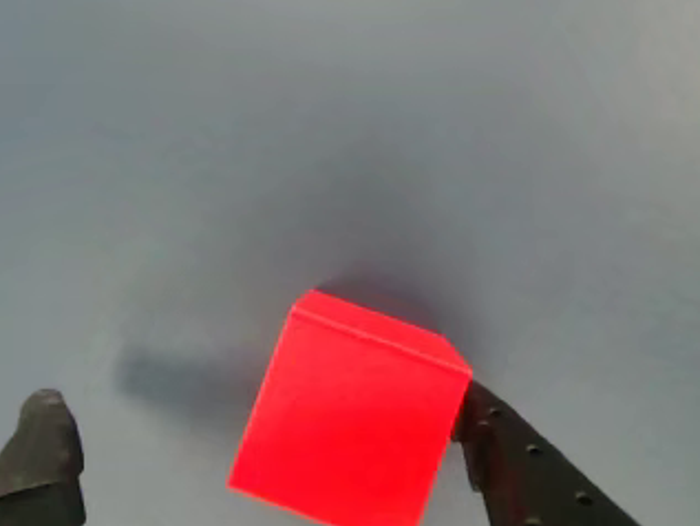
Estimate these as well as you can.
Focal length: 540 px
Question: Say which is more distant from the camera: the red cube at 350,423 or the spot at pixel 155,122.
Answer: The spot at pixel 155,122.

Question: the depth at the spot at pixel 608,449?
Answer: 0.147 m.

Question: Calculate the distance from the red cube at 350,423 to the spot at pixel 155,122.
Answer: 0.087 m.

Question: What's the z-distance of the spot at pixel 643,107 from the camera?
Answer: 0.141 m.

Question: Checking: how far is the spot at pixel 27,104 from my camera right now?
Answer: 0.132 m.

